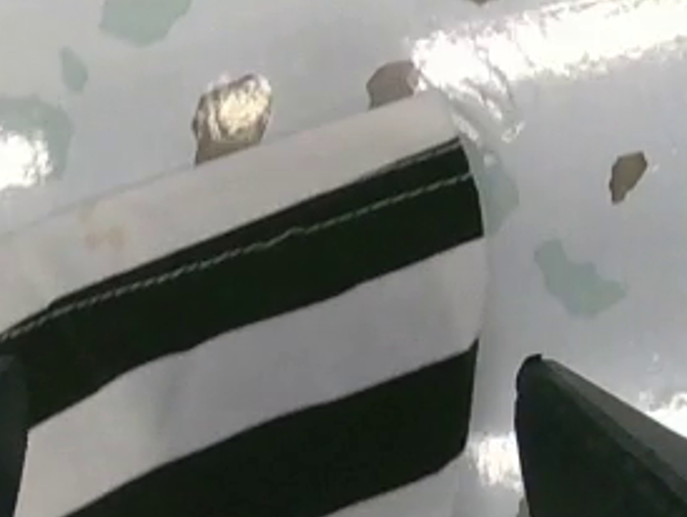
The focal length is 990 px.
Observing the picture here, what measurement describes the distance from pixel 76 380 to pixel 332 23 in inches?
3.39

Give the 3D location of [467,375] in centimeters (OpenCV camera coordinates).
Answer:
(2.4, 2.3, 19.5)

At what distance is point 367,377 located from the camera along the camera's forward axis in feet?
0.637

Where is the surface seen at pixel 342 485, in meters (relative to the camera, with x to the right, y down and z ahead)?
(0.000, 0.044, 0.193)

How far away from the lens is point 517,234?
0.644ft

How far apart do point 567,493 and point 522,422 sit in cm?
2.3

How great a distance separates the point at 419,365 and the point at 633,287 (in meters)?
0.045

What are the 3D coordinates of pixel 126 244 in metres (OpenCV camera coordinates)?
(-0.044, -0.003, 0.196)

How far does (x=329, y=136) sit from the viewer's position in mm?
193

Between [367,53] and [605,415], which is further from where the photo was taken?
[367,53]

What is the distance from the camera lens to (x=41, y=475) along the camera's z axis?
19.2 cm

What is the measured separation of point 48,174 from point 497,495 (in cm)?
11.2

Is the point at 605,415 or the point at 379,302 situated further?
the point at 379,302

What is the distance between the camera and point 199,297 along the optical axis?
7.64 inches

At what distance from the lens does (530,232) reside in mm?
196

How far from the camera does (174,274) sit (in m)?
0.194

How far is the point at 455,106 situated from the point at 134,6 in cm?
6.5

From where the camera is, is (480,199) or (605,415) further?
(480,199)

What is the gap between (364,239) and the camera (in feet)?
0.631

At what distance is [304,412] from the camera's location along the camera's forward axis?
0.637 ft

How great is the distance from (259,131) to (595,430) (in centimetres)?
10.1
